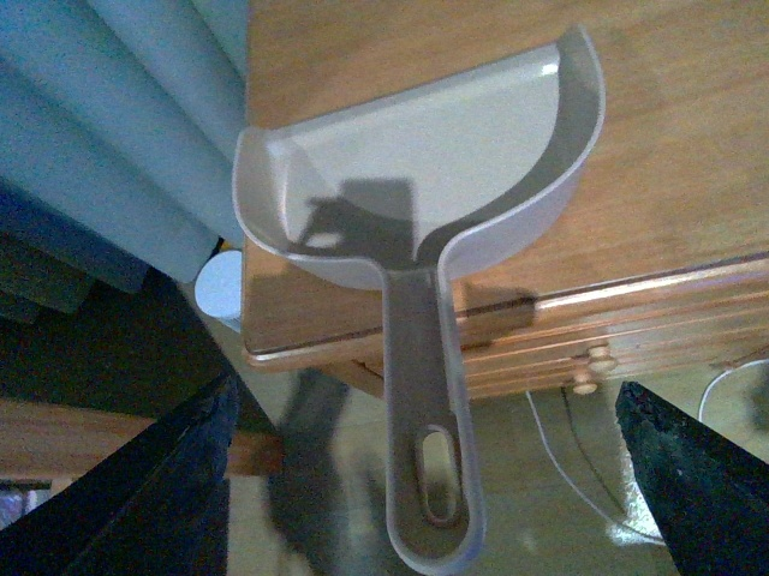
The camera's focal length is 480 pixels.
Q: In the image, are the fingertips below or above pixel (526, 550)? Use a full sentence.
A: In the image, the fingertips are above pixel (526, 550).
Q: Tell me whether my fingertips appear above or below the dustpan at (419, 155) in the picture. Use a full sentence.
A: The fingertips appear below the dustpan at (419, 155) in the picture.
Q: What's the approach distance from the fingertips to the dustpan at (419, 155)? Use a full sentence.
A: Only counting the approach direction, the dustpan at (419, 155) is forward of the fingertip plane by 24.4cm.
